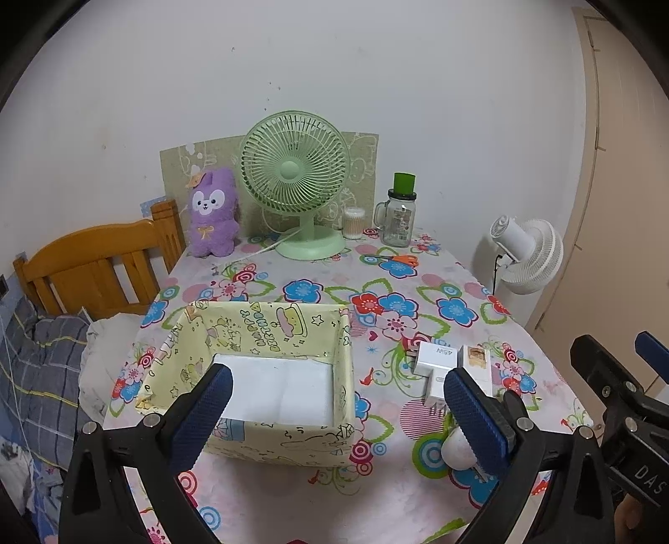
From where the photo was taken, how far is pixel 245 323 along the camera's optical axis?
0.992 feet

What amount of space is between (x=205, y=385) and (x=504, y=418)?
0.109m

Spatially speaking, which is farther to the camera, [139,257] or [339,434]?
[139,257]

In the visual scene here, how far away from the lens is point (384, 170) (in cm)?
65.8

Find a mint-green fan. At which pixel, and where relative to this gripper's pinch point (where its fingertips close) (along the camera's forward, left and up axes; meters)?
[295,172], offset (0.288, 0.074, 0.249)

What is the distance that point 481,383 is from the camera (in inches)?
10.67

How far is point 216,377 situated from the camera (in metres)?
0.093

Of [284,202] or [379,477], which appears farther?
[284,202]

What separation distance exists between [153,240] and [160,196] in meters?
0.125

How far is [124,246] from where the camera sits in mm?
559

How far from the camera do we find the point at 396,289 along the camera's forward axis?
48.5cm

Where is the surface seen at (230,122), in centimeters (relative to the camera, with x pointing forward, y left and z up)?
(50.2, 26.9, 42.6)

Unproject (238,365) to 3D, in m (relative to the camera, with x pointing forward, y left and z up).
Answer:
(0.315, 0.132, -0.098)

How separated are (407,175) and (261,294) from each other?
1.407 ft

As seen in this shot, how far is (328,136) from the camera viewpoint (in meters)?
0.399

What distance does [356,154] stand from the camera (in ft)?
2.035

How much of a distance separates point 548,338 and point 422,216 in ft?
3.483

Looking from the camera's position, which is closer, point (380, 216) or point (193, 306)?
point (193, 306)
